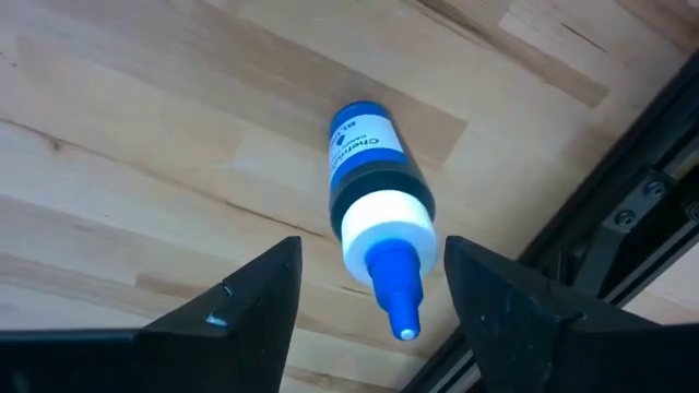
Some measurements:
Find which of the surface at [606, 66] and the surface at [417, 378] lies farther from the camera. Answer: The surface at [417, 378].
What's the z-distance of the surface at [264, 260] from the camera? Measure in inches. Answer: 3.4 inches.
How far away from the viewer does the surface at [199, 74] sit? Measure in inches. Answer: 6.5 inches.
How much distance separates the camera from the surface at [382, 320]? Measure in inches. Answer: 10.2 inches.
How much is the distance from the surface at [417, 378] to the surface at [606, 66]? Measure in inches. Answer: 10.0 inches.
Tell me the distance between the camera and the surface at [587, 265]. Measure in inches. Answer: 7.9 inches.
